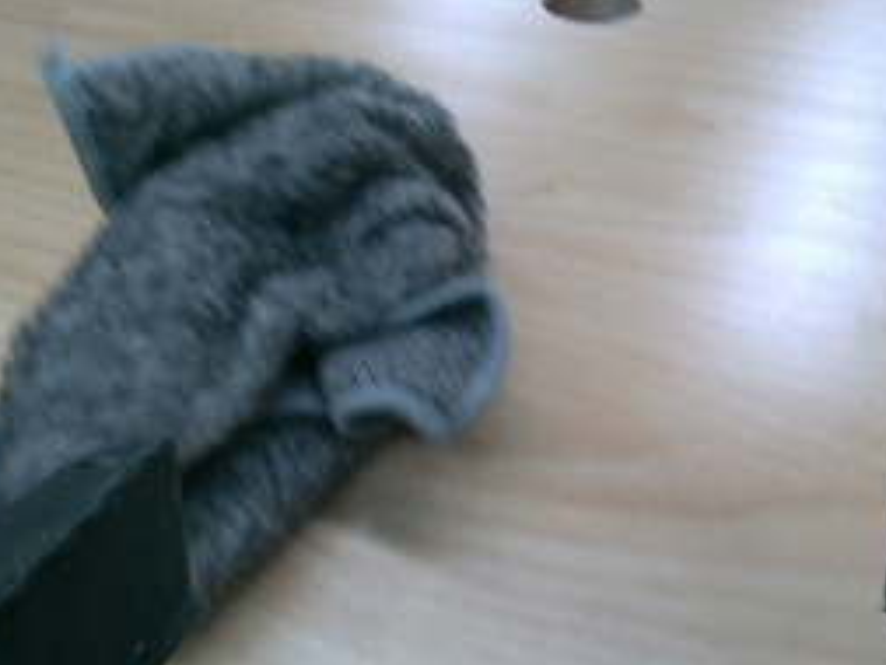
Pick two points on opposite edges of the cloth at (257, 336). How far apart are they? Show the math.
True size ~ 10.2 cm
Edges: (55, 290), (492, 391)
Size in pixels = sqrt((492 - 55)**2 + (391 - 290)**2) = 449 px
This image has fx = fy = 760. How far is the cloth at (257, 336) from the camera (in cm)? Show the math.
Depth = focal length * true size / size in pixels = 760 * 10.2 / 449 = 17.3 cm
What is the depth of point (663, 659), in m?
0.163
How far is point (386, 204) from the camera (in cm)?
18.4
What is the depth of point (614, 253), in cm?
25.0
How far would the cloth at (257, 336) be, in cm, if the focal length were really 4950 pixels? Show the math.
Depth = focal length * true size / size in pixels = 4950 * 10.2 / 449 = 112.4 cm
